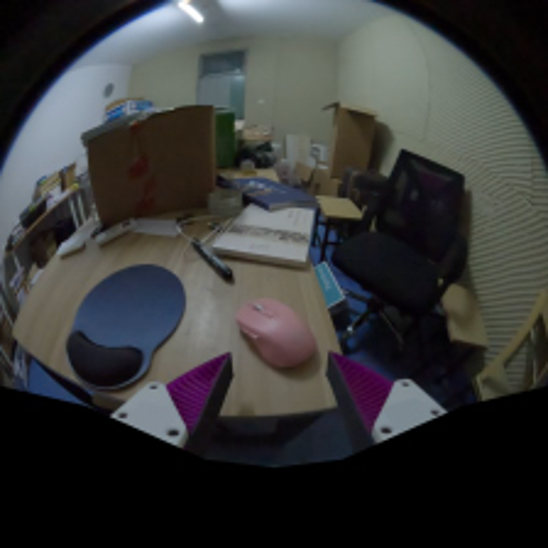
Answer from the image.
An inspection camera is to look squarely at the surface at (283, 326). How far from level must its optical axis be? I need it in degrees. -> 88°.
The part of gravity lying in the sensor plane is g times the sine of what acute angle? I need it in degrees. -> 50°.
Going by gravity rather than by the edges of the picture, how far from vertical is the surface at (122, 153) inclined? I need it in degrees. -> 3°.
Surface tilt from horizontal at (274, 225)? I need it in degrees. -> 2°.
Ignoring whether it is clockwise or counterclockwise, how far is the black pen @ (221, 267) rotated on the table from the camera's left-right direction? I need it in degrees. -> 47°.
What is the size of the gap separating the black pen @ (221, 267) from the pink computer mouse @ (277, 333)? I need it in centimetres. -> 7.8 cm.
